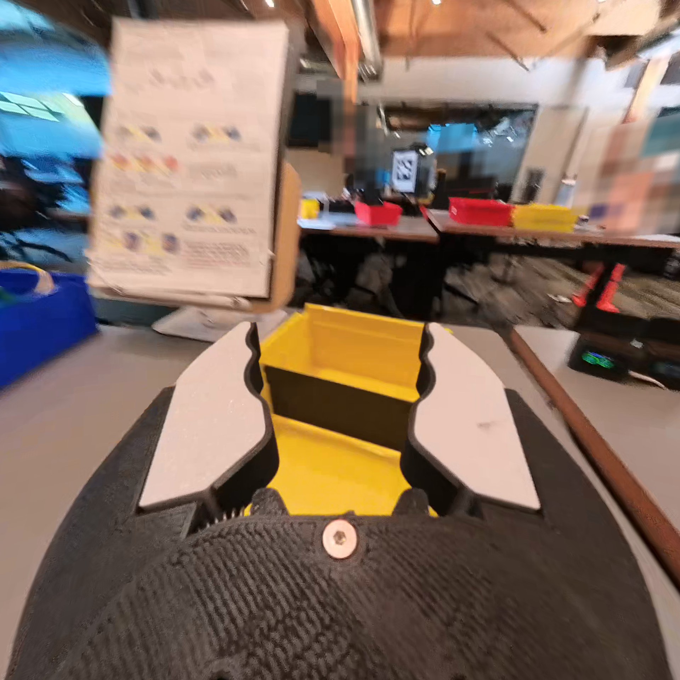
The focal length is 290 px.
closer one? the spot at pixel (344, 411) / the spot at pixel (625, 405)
The spot at pixel (344, 411).
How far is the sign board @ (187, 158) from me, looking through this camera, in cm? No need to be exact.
About 45 centimetres.
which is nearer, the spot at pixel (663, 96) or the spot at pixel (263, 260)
The spot at pixel (263, 260).
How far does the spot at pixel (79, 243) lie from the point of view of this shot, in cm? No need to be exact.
About 383 centimetres.
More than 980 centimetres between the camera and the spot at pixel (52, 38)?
No.
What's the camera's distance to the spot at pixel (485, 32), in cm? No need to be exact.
About 471 centimetres.
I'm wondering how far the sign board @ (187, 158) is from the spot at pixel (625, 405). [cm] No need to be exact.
About 74 centimetres.
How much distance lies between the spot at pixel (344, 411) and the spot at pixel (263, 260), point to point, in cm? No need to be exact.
About 26 centimetres.
